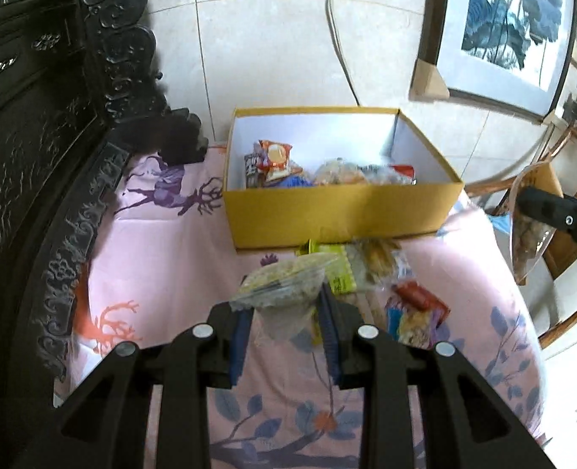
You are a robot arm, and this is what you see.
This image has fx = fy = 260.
Camera distance of the spot at x=237, y=42? Tell me briefly. About 0.395 metres.
i need the depth for the spot at x=189, y=324
Tell me briefly. 0.290 metres or so.
Please tell me whether the spot at x=353, y=106 or the spot at x=203, y=343 is farther from the camera. Tell me briefly. My answer is the spot at x=353, y=106.
Compute the depth of the spot at x=222, y=15 in camera coordinates. Tell me briefly. I'd estimate 0.346 metres.
The spot at x=393, y=278 vs the spot at x=140, y=129: is the first one farther from the camera? Yes or no? No.
